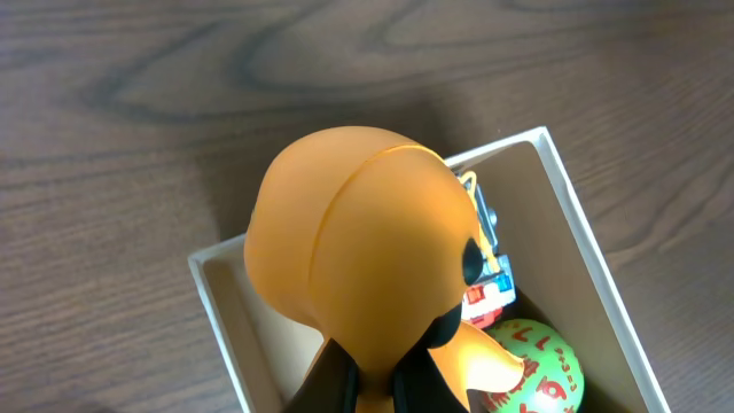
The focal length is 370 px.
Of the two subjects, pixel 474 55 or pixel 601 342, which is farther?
pixel 474 55

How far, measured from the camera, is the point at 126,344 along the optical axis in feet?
0.75

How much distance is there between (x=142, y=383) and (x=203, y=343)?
40 millimetres

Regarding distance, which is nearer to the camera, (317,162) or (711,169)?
(317,162)

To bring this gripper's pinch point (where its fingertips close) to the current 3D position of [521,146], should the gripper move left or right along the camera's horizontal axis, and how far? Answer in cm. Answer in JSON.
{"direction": "right", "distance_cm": 8.6}

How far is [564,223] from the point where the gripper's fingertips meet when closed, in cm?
15.3

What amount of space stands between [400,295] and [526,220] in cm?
18.2

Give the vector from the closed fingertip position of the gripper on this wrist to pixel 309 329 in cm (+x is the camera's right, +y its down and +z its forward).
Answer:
(-4.0, 4.9, 15.6)

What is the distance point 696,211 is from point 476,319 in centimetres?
28.7

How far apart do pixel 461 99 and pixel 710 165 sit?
271 mm

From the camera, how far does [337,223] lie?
0.08 metres

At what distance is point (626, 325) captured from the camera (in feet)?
0.62

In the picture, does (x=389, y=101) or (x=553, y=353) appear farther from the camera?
(x=389, y=101)

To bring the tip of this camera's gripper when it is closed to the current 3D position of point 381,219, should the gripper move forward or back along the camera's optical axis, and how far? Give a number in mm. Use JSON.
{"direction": "back", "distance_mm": 19}

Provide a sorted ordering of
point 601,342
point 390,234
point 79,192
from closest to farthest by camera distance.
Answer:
point 390,234 < point 601,342 < point 79,192

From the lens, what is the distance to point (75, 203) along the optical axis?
0.761 feet

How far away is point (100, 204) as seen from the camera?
0.771 feet

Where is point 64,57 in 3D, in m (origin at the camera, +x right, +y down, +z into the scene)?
(-0.201, -0.098, 0.243)

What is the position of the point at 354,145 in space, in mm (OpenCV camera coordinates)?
(-4, -14, 87)

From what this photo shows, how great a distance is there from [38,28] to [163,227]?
0.15 meters

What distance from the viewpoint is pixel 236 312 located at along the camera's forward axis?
0.678 feet

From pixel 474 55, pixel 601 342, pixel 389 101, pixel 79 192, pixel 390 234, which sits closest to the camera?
pixel 390 234

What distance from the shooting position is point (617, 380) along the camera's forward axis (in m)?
0.21

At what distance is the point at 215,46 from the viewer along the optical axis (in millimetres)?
267

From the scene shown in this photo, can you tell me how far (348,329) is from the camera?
74 mm

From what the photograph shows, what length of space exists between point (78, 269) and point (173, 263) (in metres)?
0.05

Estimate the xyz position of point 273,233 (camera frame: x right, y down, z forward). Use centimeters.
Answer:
(-2.2, 0.6, 8.5)
